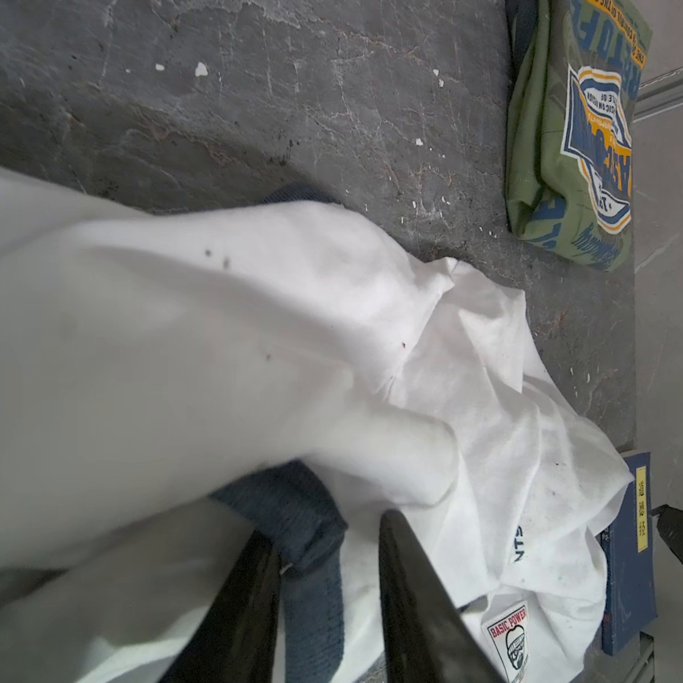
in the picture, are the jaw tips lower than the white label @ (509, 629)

no

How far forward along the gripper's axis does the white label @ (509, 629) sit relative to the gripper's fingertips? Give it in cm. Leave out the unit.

7.6

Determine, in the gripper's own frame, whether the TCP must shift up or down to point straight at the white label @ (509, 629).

down

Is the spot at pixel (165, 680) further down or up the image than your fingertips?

down

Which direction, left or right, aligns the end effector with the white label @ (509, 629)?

right

